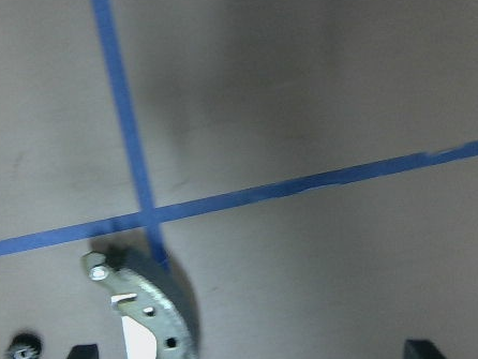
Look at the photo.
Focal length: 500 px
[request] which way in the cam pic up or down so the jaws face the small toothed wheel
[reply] down
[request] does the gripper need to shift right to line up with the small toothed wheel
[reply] no
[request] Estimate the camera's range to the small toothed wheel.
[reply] 32.7 cm
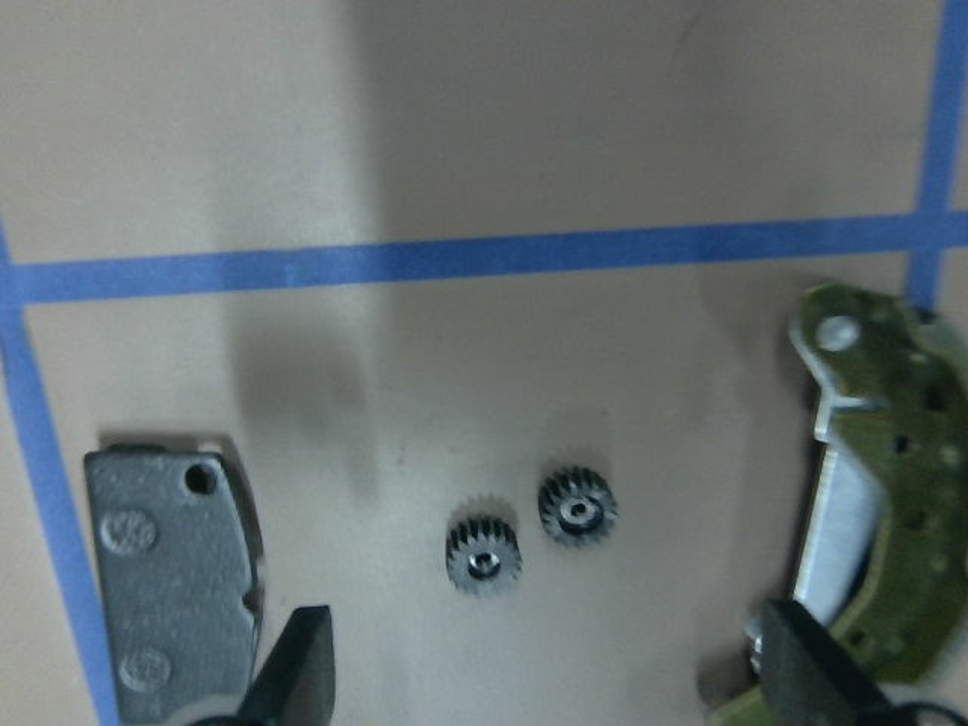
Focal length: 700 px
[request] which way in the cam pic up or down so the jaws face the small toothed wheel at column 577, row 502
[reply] up
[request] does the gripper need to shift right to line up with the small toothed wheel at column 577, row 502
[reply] yes
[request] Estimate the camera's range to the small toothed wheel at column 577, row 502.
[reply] 20.0 cm
